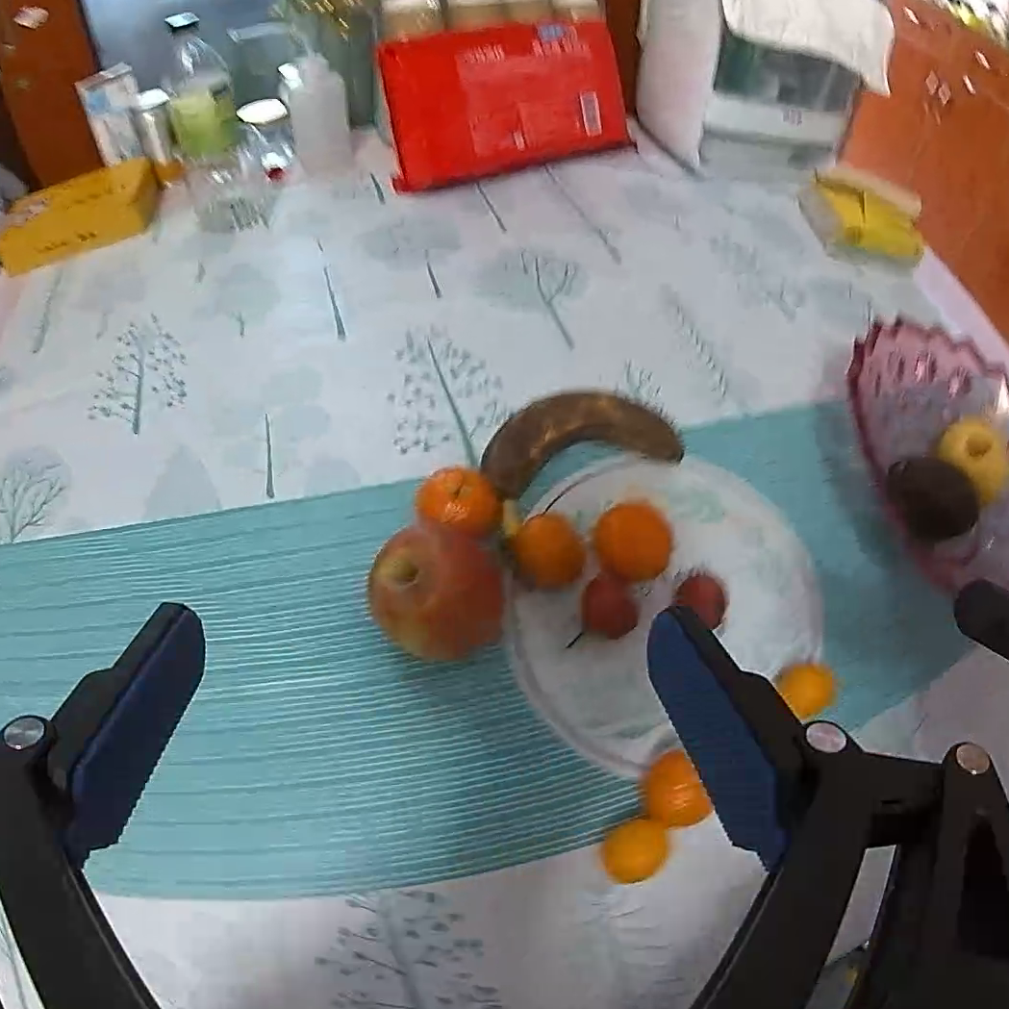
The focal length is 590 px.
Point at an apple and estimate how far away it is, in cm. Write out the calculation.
Pixel: (435, 586)
Edge pixels: (367, 592), (503, 592)
Span in the image = 503 - 367 = 136 px
Actual span: about 6.5 cm
Depth = focal length * actual span / span in the image = 590 * 6.5 / 136 = 28.2 cm
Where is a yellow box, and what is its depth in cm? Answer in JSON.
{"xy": [98, 208], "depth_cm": 50.3}
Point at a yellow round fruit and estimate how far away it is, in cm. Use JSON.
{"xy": [809, 690], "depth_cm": 24.6}
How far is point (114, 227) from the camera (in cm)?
52.1
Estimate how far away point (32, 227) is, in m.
0.496
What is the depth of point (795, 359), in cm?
41.2
